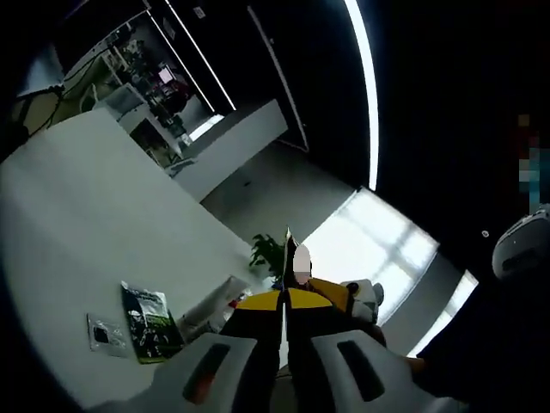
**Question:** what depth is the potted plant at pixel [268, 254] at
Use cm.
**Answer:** 116.6 cm

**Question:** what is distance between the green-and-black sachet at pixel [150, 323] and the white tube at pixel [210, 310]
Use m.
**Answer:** 0.127 m

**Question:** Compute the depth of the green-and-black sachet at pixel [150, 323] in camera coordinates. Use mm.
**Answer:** 218 mm

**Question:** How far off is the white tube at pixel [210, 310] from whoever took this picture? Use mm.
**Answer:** 289 mm

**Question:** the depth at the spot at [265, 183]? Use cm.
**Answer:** 362.1 cm

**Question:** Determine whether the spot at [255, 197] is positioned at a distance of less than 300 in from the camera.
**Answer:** Yes

